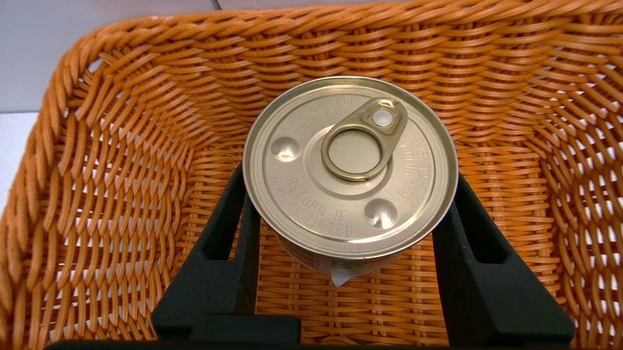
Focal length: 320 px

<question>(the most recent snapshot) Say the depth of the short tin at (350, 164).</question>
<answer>Around 9.5 centimeters</answer>
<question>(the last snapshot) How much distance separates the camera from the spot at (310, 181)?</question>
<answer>Around 9.6 centimeters</answer>
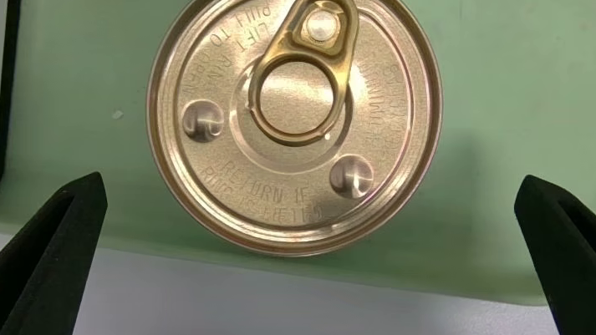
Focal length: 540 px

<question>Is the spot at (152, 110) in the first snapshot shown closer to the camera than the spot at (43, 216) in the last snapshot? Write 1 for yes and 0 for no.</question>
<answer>0</answer>
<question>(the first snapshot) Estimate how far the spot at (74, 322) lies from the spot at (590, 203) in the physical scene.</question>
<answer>Around 25.8 centimeters</answer>
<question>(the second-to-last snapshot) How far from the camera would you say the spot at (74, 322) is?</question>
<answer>Around 14.3 centimeters</answer>
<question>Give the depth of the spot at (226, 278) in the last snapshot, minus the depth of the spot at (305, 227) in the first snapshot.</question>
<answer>7.0 centimeters</answer>
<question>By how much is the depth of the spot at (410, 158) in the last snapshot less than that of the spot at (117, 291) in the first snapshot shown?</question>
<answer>4.7 centimeters</answer>
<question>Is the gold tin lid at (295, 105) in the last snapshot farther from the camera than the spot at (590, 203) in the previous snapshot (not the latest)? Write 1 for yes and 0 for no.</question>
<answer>0</answer>
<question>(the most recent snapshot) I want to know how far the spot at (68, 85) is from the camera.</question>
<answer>Around 16.3 centimeters</answer>
